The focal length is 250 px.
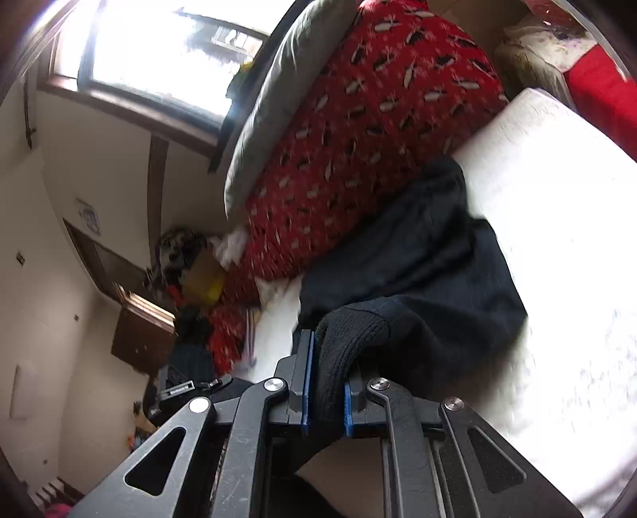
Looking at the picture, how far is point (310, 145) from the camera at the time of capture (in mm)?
547

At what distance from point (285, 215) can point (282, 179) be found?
12.7 cm

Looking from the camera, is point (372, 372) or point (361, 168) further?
point (361, 168)

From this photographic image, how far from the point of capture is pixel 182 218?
4.090ft

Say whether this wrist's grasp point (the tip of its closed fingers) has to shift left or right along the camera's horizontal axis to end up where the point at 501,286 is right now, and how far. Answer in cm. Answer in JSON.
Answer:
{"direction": "right", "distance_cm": 18.0}

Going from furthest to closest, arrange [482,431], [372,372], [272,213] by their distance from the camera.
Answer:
[272,213] → [372,372] → [482,431]

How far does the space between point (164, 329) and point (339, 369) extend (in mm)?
4446

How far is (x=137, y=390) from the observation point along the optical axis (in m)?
3.053

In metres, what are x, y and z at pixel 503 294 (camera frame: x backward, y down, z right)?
(-0.194, 0.020, 0.180)

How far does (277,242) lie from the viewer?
0.844m

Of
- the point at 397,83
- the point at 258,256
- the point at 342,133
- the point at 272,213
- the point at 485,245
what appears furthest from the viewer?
the point at 258,256

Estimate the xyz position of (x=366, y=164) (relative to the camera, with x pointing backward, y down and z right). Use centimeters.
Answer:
(-55.7, -27.0, 10.9)

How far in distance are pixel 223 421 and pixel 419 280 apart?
0.298 m

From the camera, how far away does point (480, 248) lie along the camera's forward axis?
25.5 cm

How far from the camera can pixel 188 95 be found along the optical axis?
0.745m

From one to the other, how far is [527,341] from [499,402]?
65 mm

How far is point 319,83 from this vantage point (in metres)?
0.421

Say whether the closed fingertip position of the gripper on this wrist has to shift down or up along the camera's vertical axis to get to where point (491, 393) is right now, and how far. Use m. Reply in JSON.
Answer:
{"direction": "down", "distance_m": 0.082}

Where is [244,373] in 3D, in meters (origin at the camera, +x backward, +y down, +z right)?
(-0.932, 0.418, -0.329)

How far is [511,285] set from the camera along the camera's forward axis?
0.194m

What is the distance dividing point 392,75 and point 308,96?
19.4 cm

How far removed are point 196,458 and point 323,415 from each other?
0.050 m

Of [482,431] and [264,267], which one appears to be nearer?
[482,431]

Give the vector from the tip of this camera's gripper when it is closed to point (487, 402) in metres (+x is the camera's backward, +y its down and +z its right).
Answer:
(-0.047, 0.090, 0.161)

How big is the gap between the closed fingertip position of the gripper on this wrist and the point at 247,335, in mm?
1085

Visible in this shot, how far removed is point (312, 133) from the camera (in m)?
0.521
